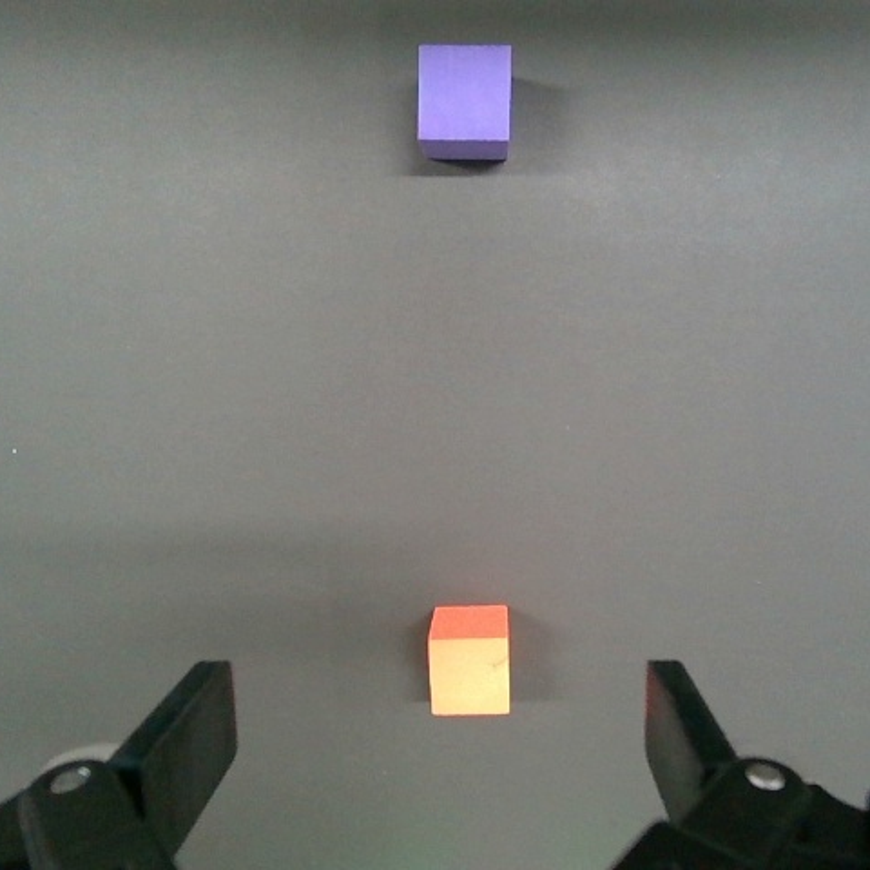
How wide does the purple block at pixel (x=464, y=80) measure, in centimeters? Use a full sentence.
The breadth of the purple block at pixel (x=464, y=80) is about 6.1 cm.

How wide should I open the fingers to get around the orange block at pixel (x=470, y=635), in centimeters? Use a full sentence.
To grasp the orange block at pixel (x=470, y=635), the gripper must open about 6.1 cm.

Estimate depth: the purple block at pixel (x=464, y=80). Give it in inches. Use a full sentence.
The estimated depth of the purple block at pixel (x=464, y=80) from the camera is 18.2 in.

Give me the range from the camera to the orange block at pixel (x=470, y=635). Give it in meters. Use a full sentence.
The distance from the camera to the orange block at pixel (x=470, y=635) is 0.539 m.

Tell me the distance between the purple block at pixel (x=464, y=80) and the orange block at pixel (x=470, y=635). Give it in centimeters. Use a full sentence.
The estimated distance from the orange block at pixel (x=470, y=635) to the purple block at pixel (x=464, y=80) is 39.6 cm.

